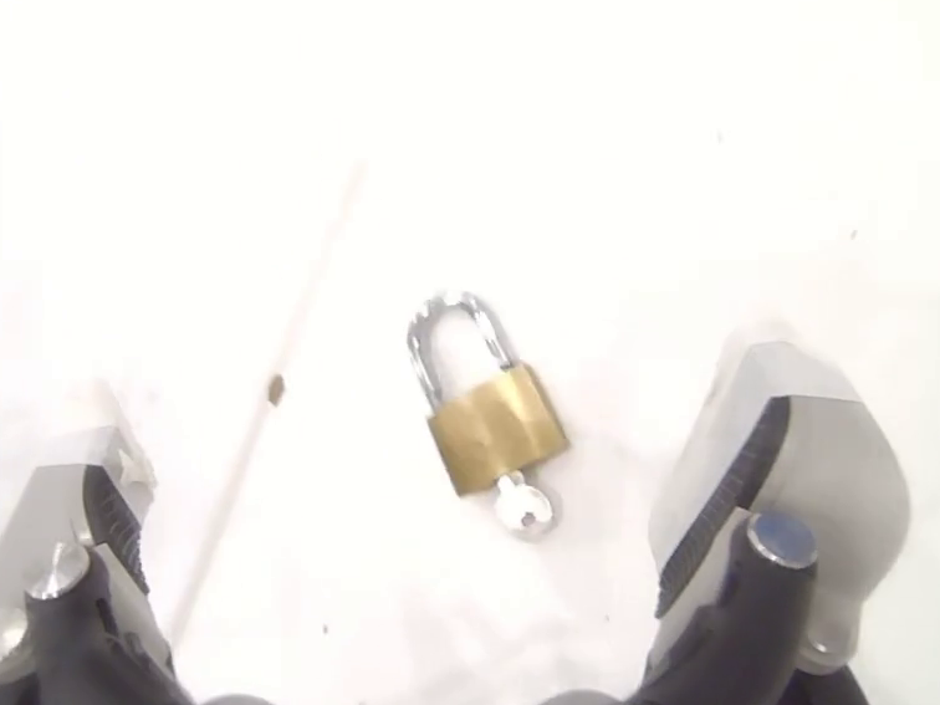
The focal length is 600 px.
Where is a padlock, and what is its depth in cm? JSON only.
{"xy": [504, 427], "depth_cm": 21.2}
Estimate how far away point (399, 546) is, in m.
0.242
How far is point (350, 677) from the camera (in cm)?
24.6
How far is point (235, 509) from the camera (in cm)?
29.0
